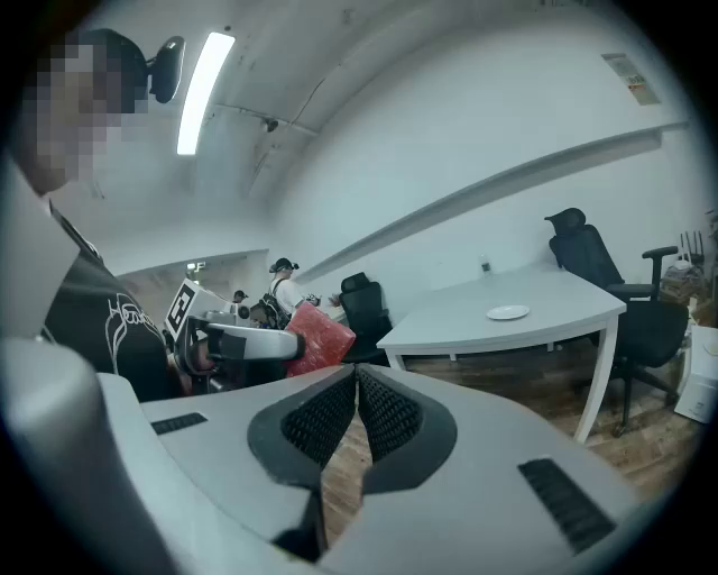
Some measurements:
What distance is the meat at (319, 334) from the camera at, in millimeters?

134 millimeters

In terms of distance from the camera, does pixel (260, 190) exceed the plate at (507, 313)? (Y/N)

Y

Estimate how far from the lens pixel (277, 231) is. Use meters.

2.802 meters

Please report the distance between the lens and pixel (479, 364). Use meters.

1.259 meters

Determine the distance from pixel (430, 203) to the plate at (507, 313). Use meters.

1.054 meters

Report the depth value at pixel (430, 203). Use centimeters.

124.8 centimeters

